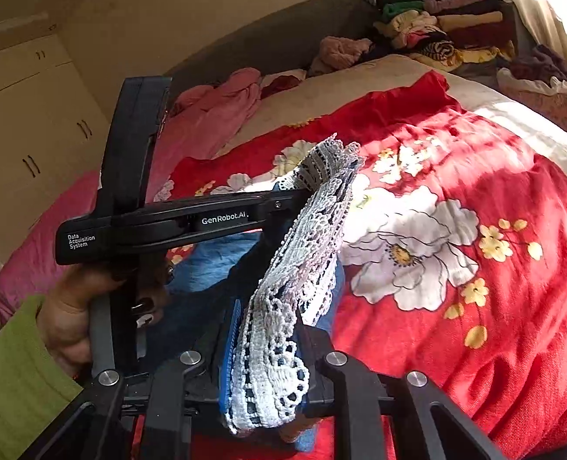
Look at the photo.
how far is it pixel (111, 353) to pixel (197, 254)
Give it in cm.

19.5

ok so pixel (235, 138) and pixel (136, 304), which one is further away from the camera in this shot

pixel (235, 138)

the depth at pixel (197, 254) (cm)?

33.4

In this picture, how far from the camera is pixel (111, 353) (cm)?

14.7

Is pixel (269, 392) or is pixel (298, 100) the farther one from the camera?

pixel (298, 100)

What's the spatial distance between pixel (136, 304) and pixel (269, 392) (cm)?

12.6

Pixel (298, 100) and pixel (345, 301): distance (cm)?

108.3

